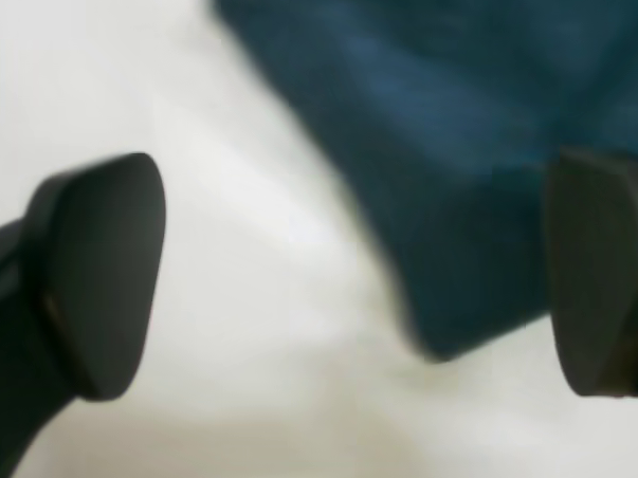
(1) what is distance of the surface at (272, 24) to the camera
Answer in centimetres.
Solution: ~18.6 cm.
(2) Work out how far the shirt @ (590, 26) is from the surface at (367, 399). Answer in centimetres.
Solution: ~13.0 cm.
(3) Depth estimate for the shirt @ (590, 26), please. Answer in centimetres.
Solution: ~13.4 cm.
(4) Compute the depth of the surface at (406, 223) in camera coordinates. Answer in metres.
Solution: ~0.167 m.
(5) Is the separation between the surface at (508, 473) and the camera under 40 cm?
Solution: Yes.
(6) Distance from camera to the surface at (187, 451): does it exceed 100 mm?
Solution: Yes.
